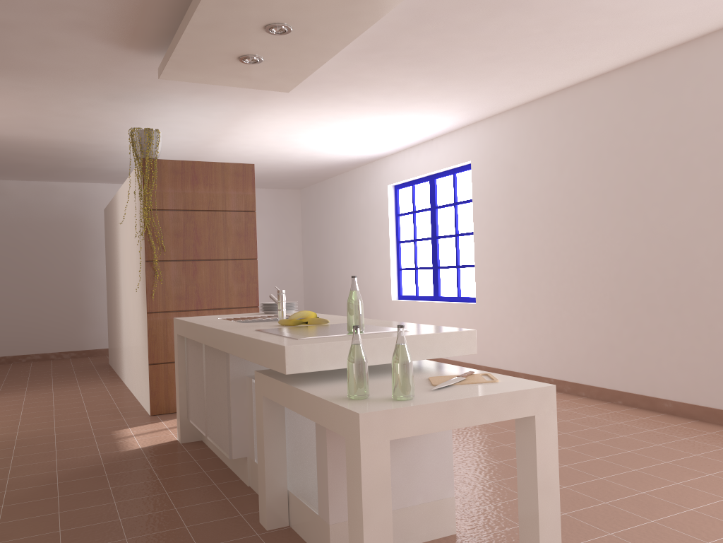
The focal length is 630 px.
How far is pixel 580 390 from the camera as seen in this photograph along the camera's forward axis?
5056mm

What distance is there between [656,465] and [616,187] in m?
2.22

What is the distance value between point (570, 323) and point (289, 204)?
20.3 ft

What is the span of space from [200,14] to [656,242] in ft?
10.9

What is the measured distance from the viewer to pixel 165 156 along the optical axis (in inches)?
288

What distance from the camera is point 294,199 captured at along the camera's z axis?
10.4 m

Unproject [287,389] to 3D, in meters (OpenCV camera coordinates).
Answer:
(-0.27, 0.43, 2.30)

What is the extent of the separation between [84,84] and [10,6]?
1329 mm

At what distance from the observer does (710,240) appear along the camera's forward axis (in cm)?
404

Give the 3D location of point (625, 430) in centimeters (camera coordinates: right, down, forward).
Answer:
(166, 100, 393)

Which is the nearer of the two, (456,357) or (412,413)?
(412,413)

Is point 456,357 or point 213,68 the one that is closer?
point 213,68

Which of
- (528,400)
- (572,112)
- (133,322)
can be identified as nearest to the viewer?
(528,400)

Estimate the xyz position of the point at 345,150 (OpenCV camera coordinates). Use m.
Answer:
(-0.19, -1.41, 7.32)

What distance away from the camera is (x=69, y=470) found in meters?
3.50

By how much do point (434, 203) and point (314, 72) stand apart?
9.50 feet

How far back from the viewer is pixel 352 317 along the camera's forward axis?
2534 mm

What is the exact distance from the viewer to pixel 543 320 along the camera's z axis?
5424 mm

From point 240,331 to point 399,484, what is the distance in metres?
0.99

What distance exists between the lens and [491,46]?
161 inches

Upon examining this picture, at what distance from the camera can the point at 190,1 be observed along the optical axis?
3276 millimetres

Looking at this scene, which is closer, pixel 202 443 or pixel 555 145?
pixel 202 443

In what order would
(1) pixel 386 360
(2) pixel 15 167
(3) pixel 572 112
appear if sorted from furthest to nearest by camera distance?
(2) pixel 15 167 → (3) pixel 572 112 → (1) pixel 386 360
